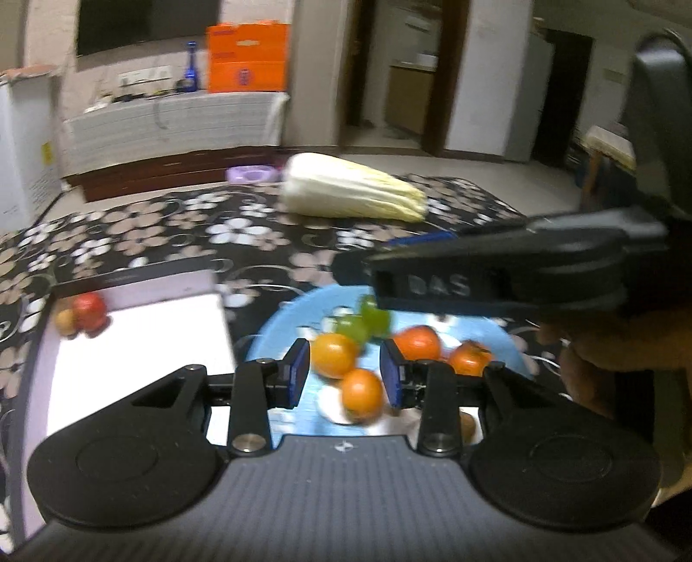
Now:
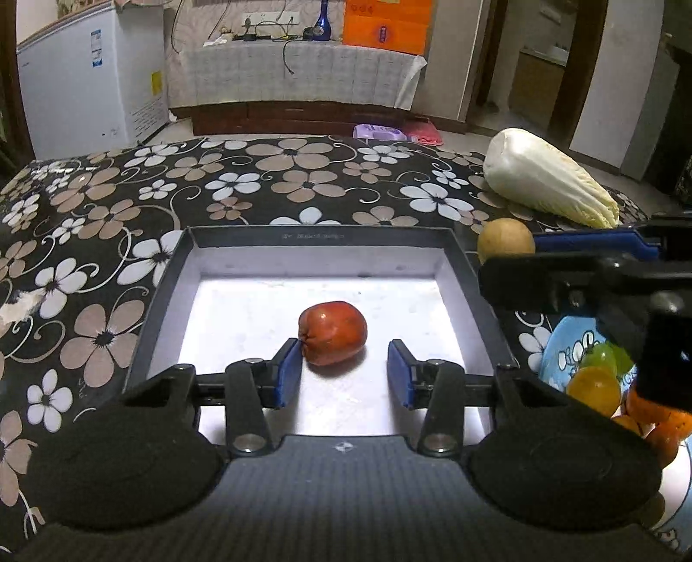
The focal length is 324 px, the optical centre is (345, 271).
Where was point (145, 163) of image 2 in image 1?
[33, 241]
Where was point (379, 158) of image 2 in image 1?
[201, 205]
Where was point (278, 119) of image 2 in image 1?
[157, 175]
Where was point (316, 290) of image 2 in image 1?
[134, 316]
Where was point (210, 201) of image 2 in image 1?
[75, 265]
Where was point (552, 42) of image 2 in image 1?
[421, 50]
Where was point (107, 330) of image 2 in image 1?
[16, 362]
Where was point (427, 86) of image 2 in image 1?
[296, 118]
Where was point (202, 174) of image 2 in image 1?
[71, 244]
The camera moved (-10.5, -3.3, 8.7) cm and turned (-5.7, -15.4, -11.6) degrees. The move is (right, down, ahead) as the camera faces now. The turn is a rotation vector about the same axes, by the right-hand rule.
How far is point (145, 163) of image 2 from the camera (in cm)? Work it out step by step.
In image 1: (33, 241)
Lens distortion: too large to triangulate
Estimated depth: about 33.5 cm
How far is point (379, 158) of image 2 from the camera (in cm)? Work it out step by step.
In image 1: (201, 205)
Lens distortion: too large to triangulate
Estimated depth: about 37.9 cm
